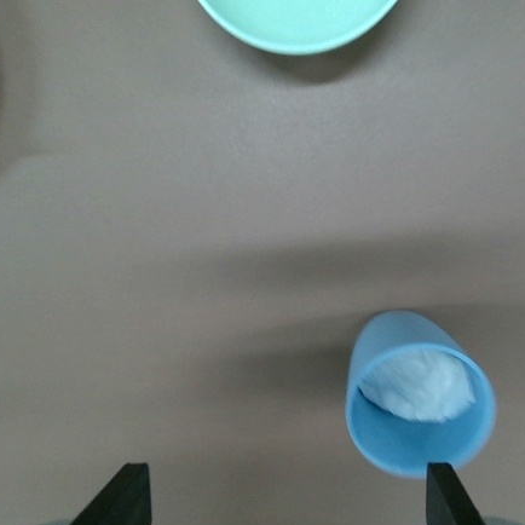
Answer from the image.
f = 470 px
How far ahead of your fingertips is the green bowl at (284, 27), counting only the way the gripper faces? 13.5 centimeters
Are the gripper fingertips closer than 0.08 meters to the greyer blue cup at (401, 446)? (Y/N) N
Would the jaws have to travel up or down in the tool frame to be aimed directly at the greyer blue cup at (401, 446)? Down
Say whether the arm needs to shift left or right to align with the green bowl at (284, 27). Left
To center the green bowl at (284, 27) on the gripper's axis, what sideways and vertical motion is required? 1.1 centimeters to the left, 21.2 centimeters up
